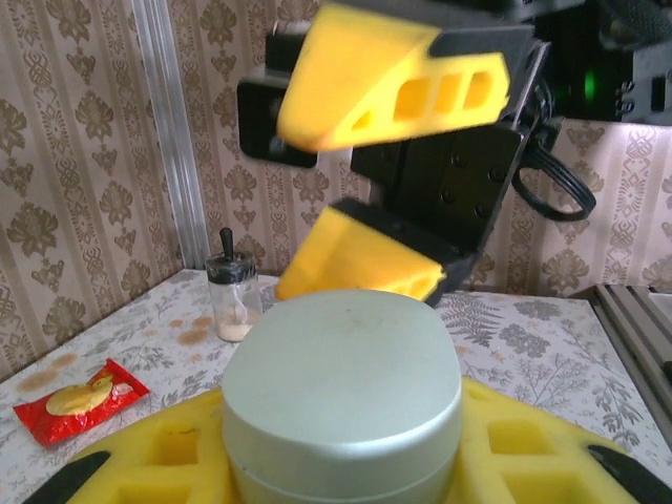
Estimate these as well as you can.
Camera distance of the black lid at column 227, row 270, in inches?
I'd estimate 20.1 in.
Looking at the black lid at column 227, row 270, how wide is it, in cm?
I'd estimate 3.5 cm.
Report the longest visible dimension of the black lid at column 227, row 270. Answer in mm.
About 61 mm.
